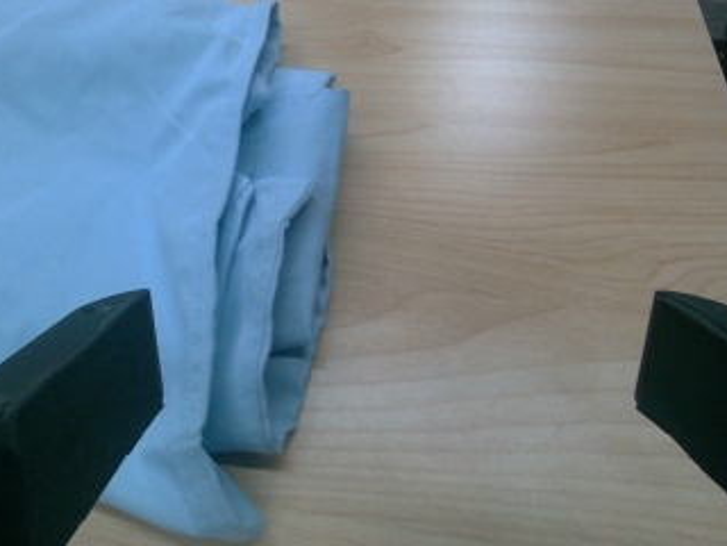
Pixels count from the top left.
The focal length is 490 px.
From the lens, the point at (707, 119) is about 24.3 cm away.
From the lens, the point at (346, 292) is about 20.0 cm away.
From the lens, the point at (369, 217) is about 21.9 cm away.
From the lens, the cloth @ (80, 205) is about 20.5 cm away.
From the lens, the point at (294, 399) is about 17.5 cm away.
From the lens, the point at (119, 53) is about 23.2 cm away.
